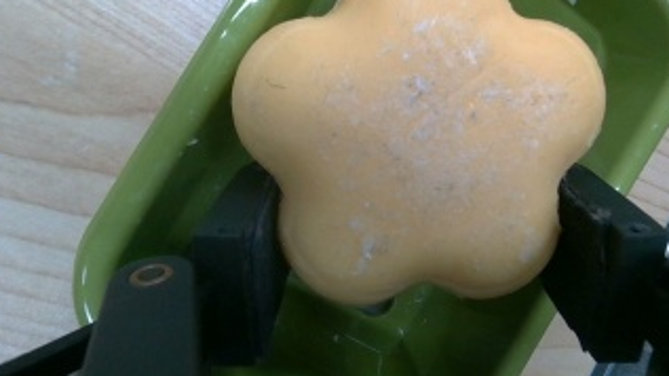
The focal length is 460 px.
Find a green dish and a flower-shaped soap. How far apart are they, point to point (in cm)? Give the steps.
Green dish: at (412, 368), depth ≈ 12.2 cm
Flower-shaped soap: at (418, 98), depth ≈ 6.9 cm
Difference in the image plane ≈ 6.3 cm
Depth difference = 12.2 - 6.9 = 5.3 cm
Distance = sqrt(difference in the image plane^2 + depth difference^2) = sqrt(6.3^2 + 5.3^2) = 8.2 cm
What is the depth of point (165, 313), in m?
0.061
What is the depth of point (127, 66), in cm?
11.2
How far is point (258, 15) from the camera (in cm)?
6.7
